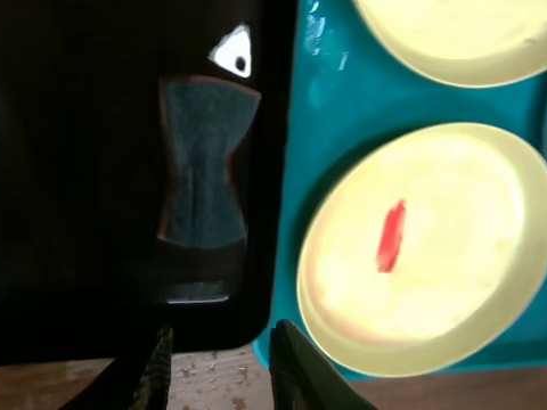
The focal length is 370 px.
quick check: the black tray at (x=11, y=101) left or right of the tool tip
Going by the photo, left.
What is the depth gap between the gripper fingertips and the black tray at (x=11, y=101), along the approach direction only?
I'd say 13.0 centimeters.
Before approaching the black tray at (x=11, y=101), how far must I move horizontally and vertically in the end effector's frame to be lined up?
Move the gripper 11.2 centimeters to the left and 3.6 centimeters up.
